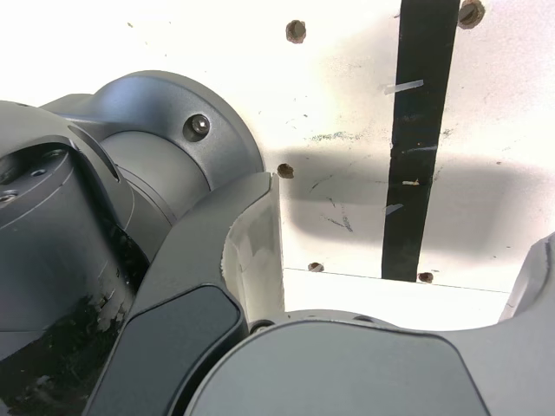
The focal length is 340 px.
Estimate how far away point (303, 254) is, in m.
0.214
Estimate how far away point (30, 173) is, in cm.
8.9
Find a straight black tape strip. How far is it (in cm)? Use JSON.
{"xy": [419, 139], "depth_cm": 15.4}
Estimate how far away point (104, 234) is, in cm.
10.8
